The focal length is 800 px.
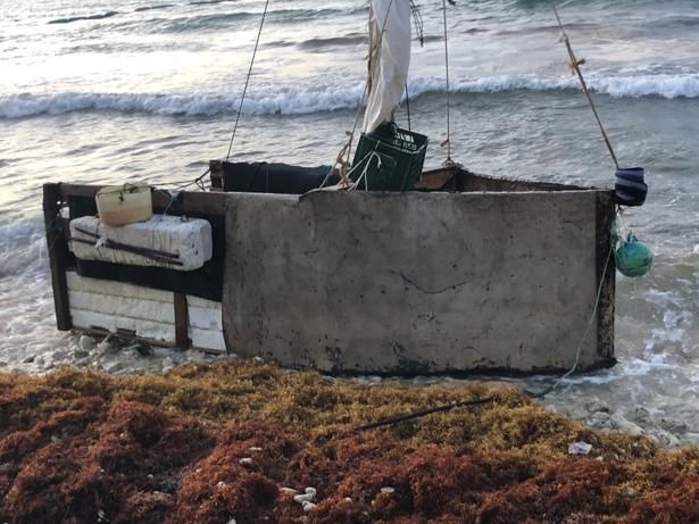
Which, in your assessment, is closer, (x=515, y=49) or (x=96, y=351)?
(x=96, y=351)

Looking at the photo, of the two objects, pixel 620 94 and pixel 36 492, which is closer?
pixel 36 492

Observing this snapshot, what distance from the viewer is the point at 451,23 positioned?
118ft

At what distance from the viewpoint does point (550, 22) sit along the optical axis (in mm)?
32497

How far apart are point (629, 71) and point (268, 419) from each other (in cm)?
1839

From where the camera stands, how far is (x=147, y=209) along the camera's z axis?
6.66m

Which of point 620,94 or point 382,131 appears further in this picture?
point 620,94

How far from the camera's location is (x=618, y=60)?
74.8ft

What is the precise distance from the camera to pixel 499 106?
18922 millimetres

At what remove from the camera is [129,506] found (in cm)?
440

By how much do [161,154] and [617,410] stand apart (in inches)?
484

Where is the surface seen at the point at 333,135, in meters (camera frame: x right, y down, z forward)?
(-0.35, -2.77, 17.49)

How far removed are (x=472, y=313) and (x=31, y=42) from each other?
45075 millimetres

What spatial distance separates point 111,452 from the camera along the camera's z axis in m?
4.85

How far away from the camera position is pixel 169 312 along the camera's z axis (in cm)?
696

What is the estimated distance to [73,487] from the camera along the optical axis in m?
4.53

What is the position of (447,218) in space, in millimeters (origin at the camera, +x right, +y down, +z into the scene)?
(742, -329, 6037)

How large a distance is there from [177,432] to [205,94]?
60.2 feet

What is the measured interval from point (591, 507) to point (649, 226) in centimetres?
660

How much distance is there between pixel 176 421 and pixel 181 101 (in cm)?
1756

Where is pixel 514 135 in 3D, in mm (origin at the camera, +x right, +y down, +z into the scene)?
(3330, -2550, 16024)

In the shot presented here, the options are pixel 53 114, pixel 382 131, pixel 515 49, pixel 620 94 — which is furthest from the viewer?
pixel 515 49

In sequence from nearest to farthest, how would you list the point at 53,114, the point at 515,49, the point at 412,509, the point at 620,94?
the point at 412,509 < the point at 620,94 < the point at 53,114 < the point at 515,49
